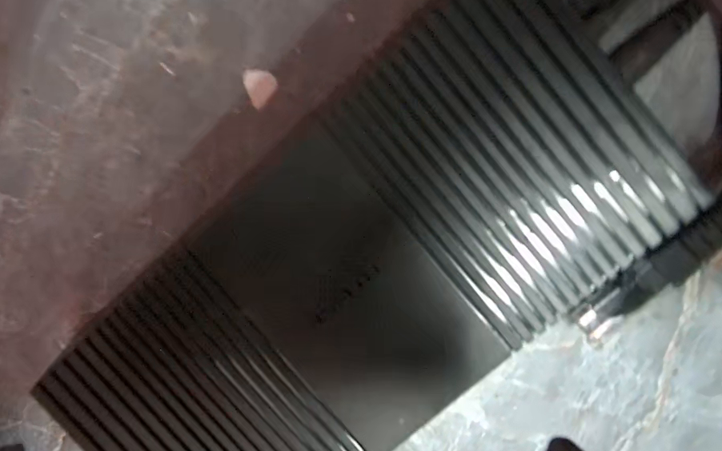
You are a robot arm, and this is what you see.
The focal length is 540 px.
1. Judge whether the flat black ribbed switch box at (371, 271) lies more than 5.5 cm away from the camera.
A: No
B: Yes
B
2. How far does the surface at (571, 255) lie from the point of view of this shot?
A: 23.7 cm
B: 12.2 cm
B
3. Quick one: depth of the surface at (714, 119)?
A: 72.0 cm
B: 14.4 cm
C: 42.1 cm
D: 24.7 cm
B
